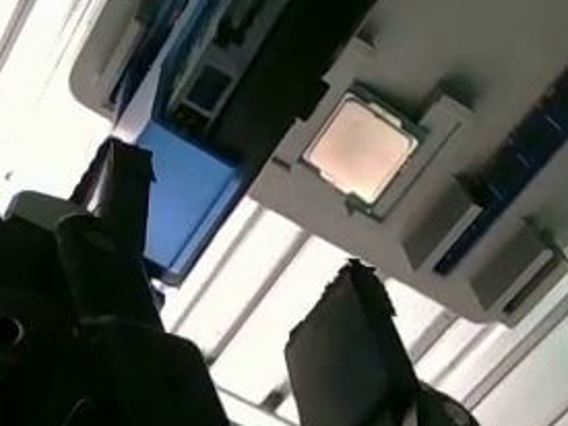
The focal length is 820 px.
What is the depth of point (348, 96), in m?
0.302
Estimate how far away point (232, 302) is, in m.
0.365
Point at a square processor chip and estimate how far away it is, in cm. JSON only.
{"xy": [360, 149], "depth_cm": 30.6}
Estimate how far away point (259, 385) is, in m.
0.388
